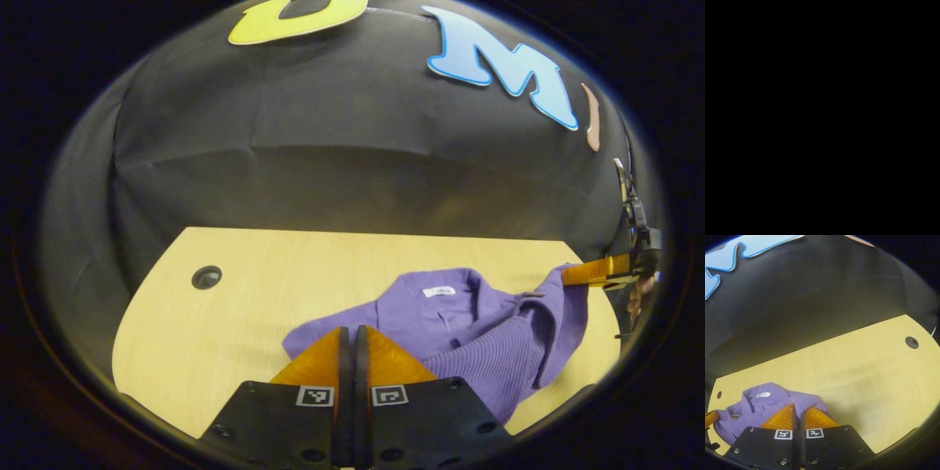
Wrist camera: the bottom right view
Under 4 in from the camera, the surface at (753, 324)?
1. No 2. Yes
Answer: 1
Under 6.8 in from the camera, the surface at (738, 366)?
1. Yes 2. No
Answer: 2
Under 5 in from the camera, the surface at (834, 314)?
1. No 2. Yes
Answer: 1
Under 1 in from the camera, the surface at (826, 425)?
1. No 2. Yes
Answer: 1
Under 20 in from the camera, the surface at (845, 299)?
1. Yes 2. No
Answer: 1
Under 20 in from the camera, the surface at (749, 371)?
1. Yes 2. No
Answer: 1
